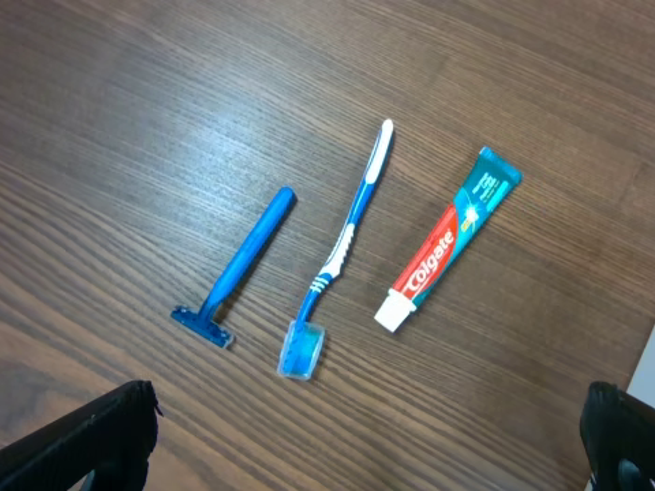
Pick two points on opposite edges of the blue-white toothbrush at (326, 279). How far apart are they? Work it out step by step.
Real size ~ 18.4 cm
Edges: (291, 377), (384, 122)
Size in pixels = sqrt((384 - 291)**2 + (377 - 122)**2) = 271 px
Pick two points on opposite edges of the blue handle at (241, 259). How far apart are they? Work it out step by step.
Real size ~ 10.3 cm
Edges: (201, 318), (291, 188)
Size in pixels = sqrt((291 - 201)**2 + (318 - 188)**2) = 158 px
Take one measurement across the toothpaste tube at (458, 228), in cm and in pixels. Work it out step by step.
Real size ~ 14.4 cm
Edges: (390, 331), (504, 160)
Size in pixels = sqrt((504 - 390)**2 + (331 - 160)**2) = 206 px
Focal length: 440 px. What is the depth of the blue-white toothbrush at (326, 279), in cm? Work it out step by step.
Distance from the camera = focal length * real size / size in pixels = 440 * 18.4 / 271 = 29.9 cm
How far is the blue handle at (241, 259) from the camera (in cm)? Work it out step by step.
Distance from the camera = focal length * real size / size in pixels = 440 * 10.3 / 158 = 28.7 cm
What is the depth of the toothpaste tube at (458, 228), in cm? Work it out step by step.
Distance from the camera = focal length * real size / size in pixels = 440 * 14.4 / 206 = 30.8 cm
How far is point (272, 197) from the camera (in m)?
0.308
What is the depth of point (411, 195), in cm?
31.3
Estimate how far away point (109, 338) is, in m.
0.290
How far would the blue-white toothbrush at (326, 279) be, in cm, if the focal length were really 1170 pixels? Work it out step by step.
Distance from the camera = focal length * real size / size in pixels = 1170 * 18.4 / 271 = 79.4 cm
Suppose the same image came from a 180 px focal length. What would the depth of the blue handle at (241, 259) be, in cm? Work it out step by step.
Distance from the camera = focal length * real size / size in pixels = 180 * 10.3 / 158 = 11.7 cm
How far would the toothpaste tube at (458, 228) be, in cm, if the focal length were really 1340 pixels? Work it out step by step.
Distance from the camera = focal length * real size / size in pixels = 1340 * 14.4 / 206 = 93.7 cm
